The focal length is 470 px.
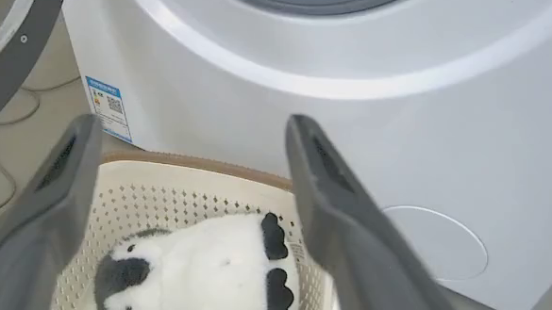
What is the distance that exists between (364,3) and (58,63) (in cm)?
73.1

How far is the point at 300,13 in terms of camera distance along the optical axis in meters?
0.440

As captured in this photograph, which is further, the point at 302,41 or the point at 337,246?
the point at 302,41

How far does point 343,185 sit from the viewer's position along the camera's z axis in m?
0.096

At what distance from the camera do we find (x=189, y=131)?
60.5 centimetres

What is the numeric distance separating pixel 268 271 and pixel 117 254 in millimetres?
167

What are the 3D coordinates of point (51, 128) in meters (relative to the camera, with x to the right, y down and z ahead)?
(-0.392, -0.044, 0.765)

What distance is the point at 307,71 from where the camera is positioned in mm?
476

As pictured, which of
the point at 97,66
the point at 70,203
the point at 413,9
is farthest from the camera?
the point at 97,66

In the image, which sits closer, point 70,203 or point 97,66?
point 70,203

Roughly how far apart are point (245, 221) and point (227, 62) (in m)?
0.172

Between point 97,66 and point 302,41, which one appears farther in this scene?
point 97,66

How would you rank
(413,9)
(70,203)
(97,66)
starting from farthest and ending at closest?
(97,66), (413,9), (70,203)

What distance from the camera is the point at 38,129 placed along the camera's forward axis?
0.767m

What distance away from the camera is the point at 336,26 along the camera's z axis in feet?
1.417

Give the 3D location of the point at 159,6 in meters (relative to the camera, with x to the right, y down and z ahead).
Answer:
(-0.129, -0.168, 0.499)

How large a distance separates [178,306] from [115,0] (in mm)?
342

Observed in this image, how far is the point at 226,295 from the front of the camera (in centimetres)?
45.4

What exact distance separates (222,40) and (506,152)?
0.283 metres

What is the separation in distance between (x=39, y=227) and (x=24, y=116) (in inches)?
32.87

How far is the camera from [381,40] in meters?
0.422

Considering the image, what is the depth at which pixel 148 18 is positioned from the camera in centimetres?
50.0

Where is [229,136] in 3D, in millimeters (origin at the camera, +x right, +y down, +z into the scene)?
(-56, -24, 570)
